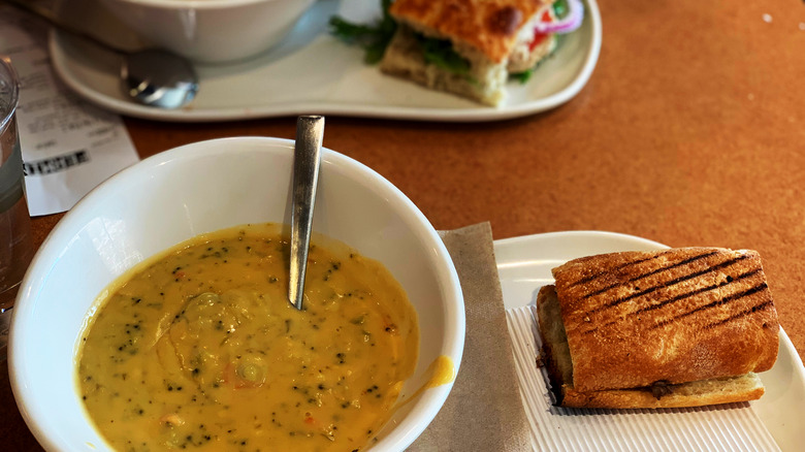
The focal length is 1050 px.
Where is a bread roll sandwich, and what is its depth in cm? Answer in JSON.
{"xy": [658, 328], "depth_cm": 50.5}
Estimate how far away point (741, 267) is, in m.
0.530
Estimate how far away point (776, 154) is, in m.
0.695
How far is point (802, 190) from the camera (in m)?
0.671
